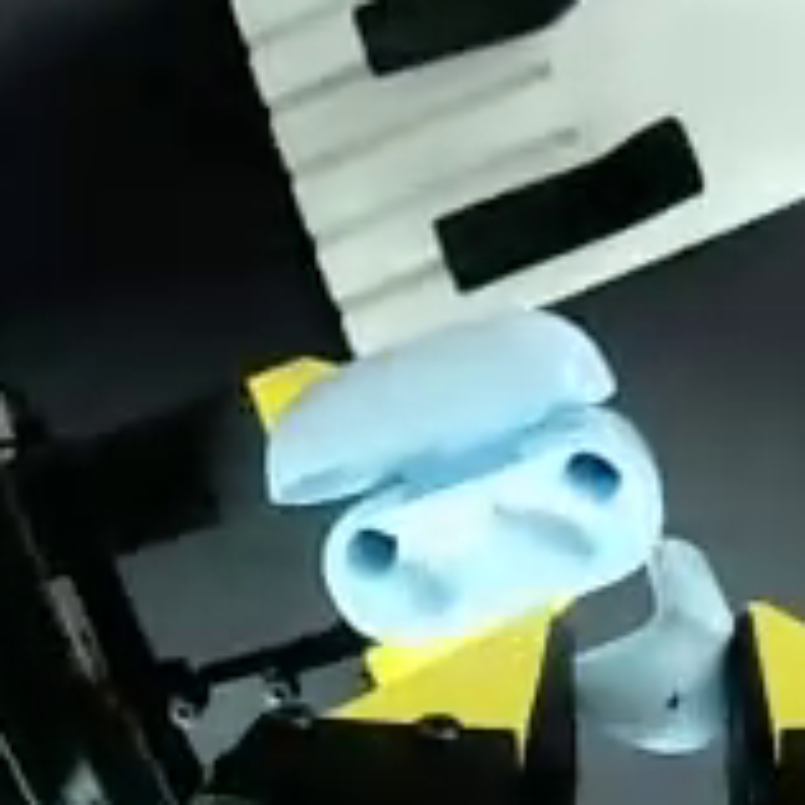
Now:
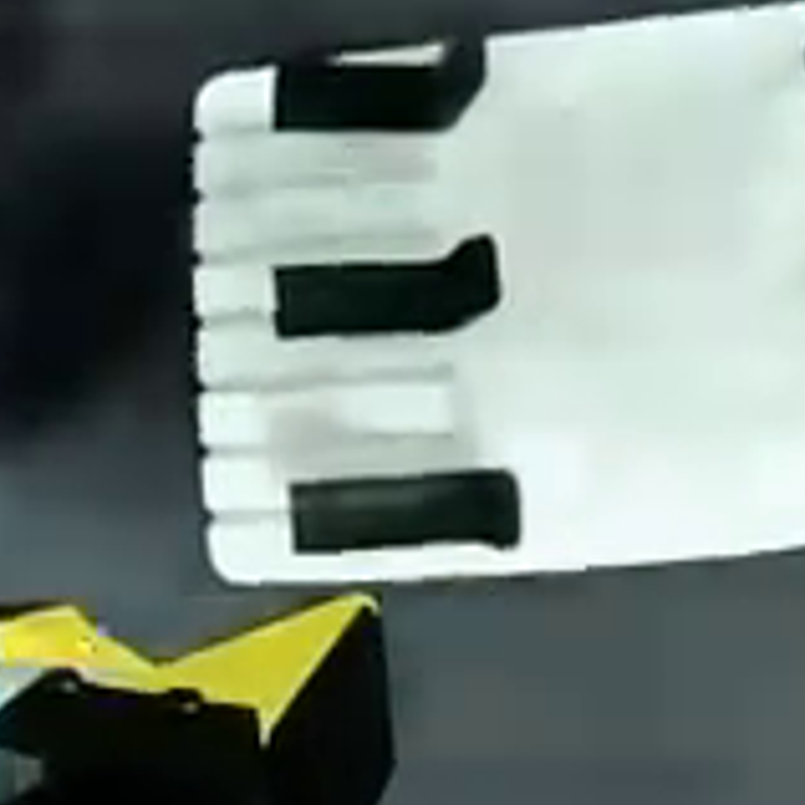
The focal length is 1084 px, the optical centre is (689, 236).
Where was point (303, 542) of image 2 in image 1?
[464, 280]
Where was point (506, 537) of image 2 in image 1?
[688, 189]
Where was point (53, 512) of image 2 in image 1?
[156, 373]
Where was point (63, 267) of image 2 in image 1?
[96, 113]
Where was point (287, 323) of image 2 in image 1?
[385, 59]
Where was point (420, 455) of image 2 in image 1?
[553, 157]
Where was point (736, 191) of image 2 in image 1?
out of view
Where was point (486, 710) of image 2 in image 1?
[688, 405]
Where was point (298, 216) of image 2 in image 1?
out of view
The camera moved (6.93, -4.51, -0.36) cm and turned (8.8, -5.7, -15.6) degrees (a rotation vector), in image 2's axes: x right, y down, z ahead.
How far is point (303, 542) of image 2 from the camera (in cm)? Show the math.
In image 1: (464, 280)
Lens distortion: too large to triangulate
Depth ≈ 27.3 cm
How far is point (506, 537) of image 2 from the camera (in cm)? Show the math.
In image 1: (688, 189)
Lens distortion: too large to triangulate
Depth ≈ 26.5 cm
